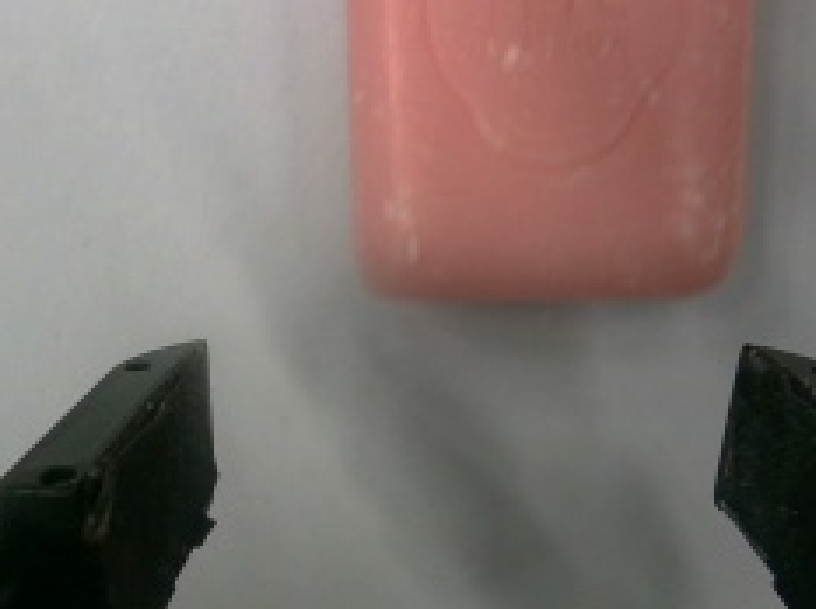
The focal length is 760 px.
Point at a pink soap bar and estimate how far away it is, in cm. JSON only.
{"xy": [548, 54], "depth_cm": 9.4}
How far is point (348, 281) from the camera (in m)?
0.131
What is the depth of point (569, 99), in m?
0.095
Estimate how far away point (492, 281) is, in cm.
10.1
